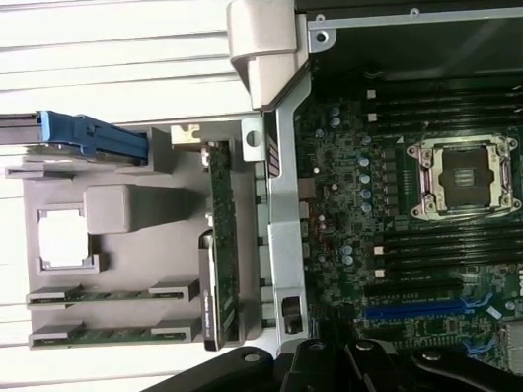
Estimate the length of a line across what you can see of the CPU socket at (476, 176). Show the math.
Real size ≈ 8.3 cm
Edge pixels: (419, 180), (510, 174)
Size in pixels = √((510 - 419)² + (180 - 174)²) = 91 px
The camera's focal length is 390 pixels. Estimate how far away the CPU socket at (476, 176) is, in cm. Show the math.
Depth = focal length · real size / size in pixels = 390 · 8.3 / 91 = 35.6 cm
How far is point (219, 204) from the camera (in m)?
0.297
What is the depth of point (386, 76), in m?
0.334
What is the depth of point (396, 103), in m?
0.346
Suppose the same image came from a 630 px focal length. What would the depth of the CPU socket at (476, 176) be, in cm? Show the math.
Depth = focal length · real size / size in pixels = 630 · 8.3 / 91 = 57.5 cm
